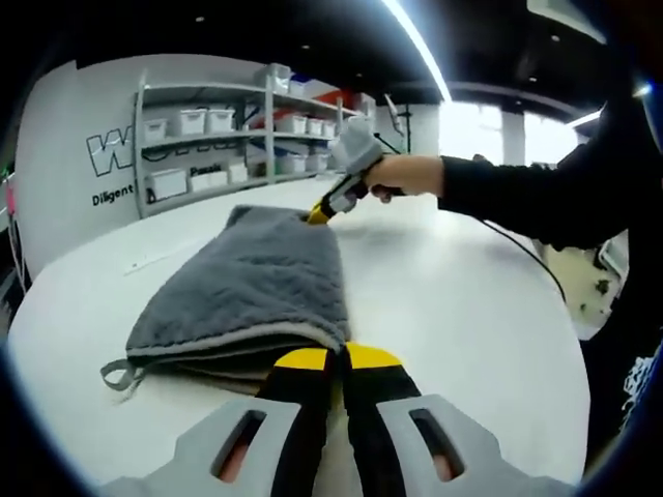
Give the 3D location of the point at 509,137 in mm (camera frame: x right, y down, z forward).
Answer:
(4460, -2845, 3776)

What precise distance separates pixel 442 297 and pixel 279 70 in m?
3.152

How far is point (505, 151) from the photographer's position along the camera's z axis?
13.161 ft

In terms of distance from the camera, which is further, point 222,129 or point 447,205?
point 222,129

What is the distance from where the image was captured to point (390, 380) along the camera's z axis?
0.073 meters

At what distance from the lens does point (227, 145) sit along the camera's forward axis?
2437 mm

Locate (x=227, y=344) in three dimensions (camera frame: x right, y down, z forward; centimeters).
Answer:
(-6.6, 5.9, 11.4)

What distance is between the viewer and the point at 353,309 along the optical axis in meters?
0.192

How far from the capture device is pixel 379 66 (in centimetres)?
311.4

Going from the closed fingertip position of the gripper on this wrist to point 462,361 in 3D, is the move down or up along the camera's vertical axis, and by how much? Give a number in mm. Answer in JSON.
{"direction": "down", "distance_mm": 31}

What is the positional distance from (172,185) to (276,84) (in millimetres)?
1765

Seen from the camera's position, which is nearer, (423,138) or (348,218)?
(348,218)

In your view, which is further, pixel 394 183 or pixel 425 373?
pixel 394 183

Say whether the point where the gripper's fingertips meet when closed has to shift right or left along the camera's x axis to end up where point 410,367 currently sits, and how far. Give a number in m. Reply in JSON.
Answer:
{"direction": "right", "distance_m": 0.054}

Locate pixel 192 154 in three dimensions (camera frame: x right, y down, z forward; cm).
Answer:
(-171.9, -111.9, 206.3)

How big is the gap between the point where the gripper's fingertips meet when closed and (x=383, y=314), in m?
0.074

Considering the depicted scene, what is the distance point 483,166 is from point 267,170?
2512 millimetres

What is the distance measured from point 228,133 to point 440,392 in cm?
238.6

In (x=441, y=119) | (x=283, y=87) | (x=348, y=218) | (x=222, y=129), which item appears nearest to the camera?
(x=348, y=218)

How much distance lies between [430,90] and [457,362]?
6.267m

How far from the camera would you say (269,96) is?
206.5 cm

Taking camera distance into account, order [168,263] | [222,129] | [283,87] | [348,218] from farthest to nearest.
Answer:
[283,87] > [222,129] > [348,218] > [168,263]

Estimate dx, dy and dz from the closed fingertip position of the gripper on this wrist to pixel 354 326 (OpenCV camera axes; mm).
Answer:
(18, 13, 46)

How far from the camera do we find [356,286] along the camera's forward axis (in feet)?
0.744

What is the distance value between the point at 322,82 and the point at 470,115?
3.851m

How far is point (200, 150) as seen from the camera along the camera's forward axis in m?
2.138

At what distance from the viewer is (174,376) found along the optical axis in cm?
10.8
